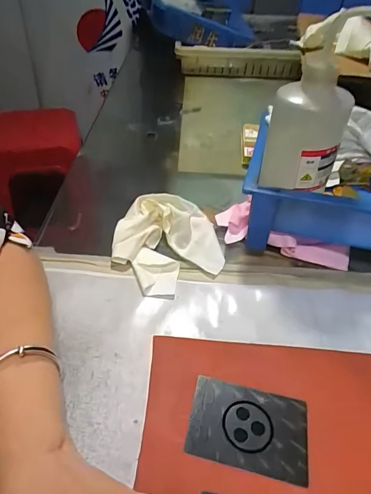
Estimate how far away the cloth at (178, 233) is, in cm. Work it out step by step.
Opposite edges: (111, 252), (223, 252)
Real size ≈ 12.7 cm
Apparent size = 223 - 111 = 112 px
Focal length ≈ 370 px
Distance = focal length * real size / apparent size = 370 * 12.7 / 112 = 42.0 cm
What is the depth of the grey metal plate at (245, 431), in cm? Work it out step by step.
Opposite edges: (189, 415), (307, 445)
Real size ≈ 9.1 cm
Apparent size = sqrt((307 - 189)^2 + (445 - 415)^2) = 122 px
Distance = focal length * real size / apparent size = 370 * 9.1 / 122 = 27.6 cm
